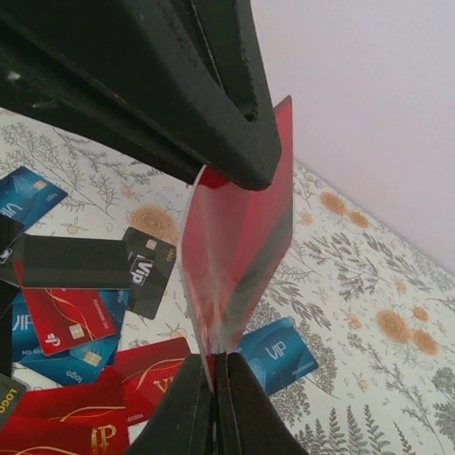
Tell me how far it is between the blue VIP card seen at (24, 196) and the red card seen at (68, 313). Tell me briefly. Approximately 0.125 m.
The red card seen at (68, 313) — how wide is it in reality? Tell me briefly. About 0.052 m, judging by the image.
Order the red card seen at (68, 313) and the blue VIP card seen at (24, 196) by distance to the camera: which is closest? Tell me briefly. Pretty sure it's the red card.
